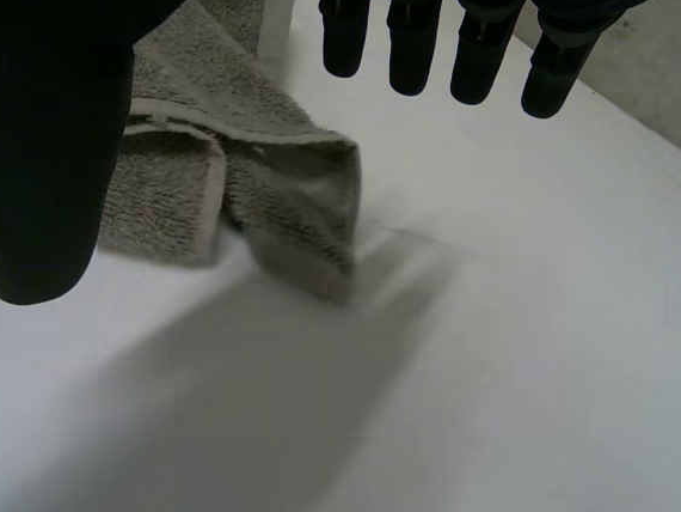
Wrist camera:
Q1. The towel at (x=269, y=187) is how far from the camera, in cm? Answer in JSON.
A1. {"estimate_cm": 23.1}

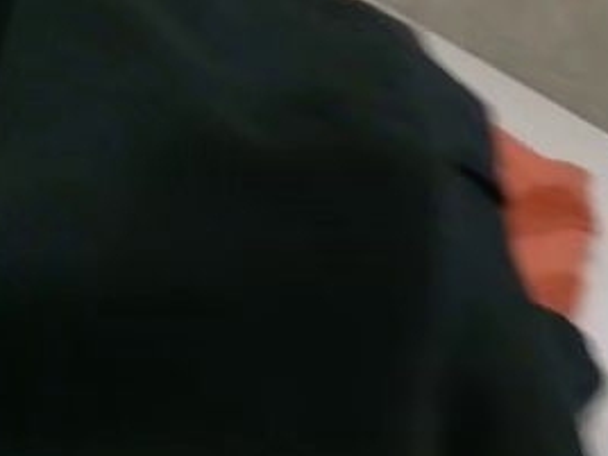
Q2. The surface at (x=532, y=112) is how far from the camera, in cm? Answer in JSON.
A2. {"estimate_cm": 73.2}

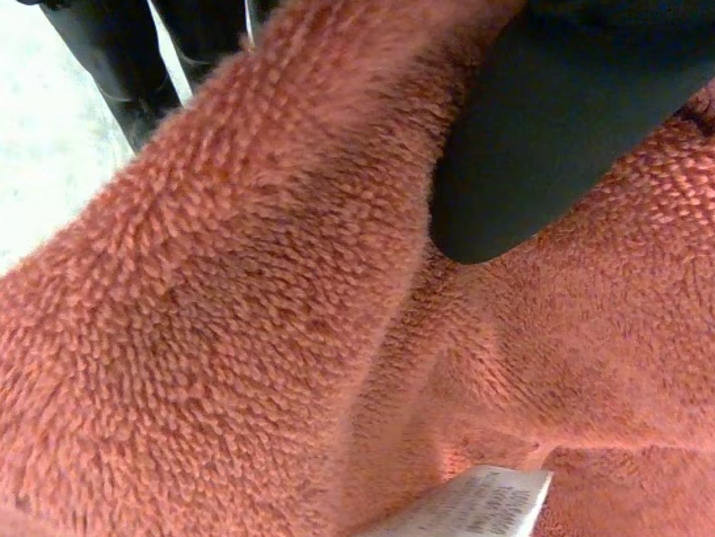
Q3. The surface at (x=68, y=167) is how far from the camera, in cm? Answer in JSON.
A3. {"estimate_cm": 58.1}

